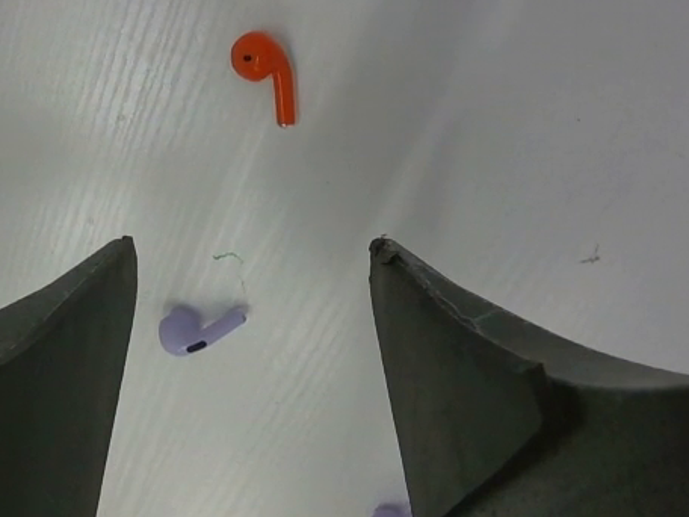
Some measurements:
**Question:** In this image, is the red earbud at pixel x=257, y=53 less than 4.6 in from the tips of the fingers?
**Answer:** Yes

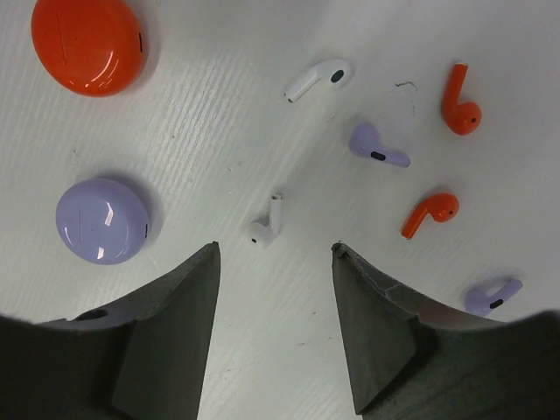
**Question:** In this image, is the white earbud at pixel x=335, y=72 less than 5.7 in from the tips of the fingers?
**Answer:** Yes

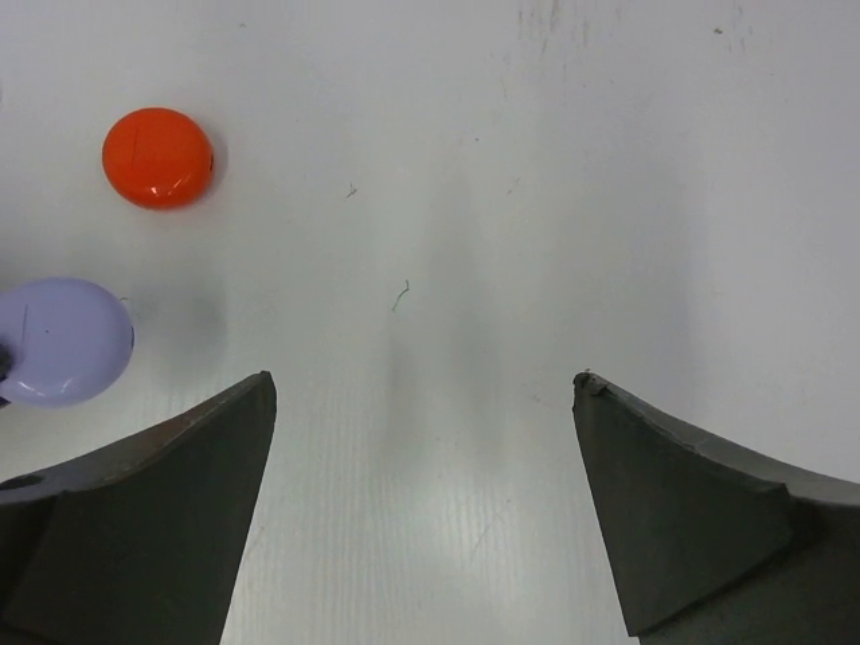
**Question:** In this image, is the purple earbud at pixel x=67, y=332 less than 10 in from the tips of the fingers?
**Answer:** Yes

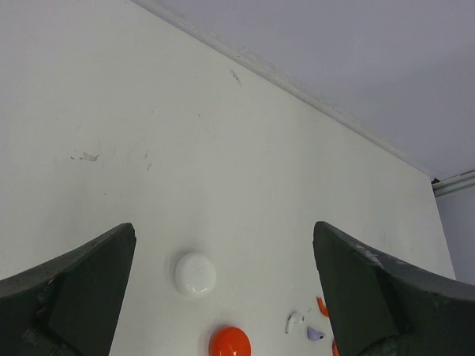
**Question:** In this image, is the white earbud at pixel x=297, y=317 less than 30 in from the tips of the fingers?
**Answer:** Yes

